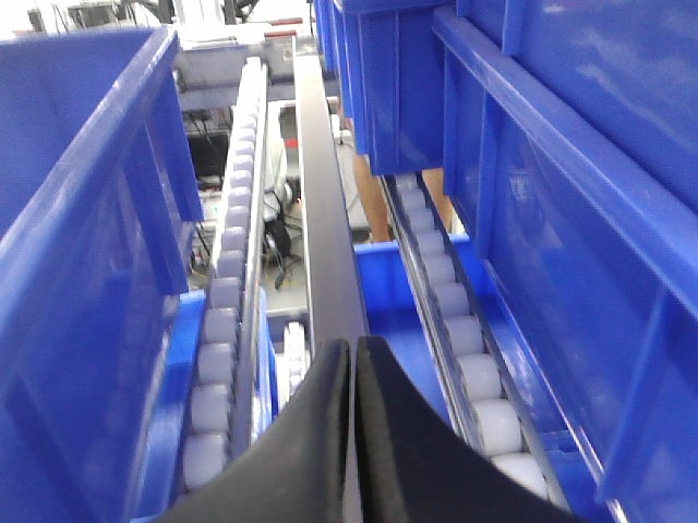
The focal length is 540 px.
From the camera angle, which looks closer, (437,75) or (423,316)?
(423,316)

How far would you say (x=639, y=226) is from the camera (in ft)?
0.61

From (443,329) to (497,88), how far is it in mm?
176

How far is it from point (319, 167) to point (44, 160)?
244mm

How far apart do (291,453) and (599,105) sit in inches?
8.79

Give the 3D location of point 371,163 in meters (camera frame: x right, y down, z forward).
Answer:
(0.021, -0.080, 0.538)

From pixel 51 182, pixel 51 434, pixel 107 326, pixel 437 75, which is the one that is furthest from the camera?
pixel 437 75

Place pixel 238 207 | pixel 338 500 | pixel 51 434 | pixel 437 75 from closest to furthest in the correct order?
pixel 338 500
pixel 51 434
pixel 437 75
pixel 238 207

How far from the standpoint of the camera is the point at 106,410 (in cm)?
25.9

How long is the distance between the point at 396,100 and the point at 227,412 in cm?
30.5

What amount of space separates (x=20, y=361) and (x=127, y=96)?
19.3 centimetres

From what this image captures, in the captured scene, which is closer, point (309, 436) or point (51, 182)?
point (309, 436)

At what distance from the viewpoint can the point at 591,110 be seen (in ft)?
0.81

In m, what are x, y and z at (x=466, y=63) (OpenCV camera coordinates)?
(0.077, -0.120, 0.359)

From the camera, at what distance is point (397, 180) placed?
55.4 cm

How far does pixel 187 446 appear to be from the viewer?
0.32 metres

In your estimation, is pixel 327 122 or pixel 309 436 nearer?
pixel 309 436

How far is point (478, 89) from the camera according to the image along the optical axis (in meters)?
0.39

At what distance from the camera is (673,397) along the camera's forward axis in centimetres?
20.5

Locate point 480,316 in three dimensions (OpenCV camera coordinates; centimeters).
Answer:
(9.6, 5.4, 39.9)

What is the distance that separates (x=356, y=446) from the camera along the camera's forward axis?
0.10 metres

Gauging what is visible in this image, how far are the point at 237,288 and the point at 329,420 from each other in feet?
1.19

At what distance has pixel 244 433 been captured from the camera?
0.34 m
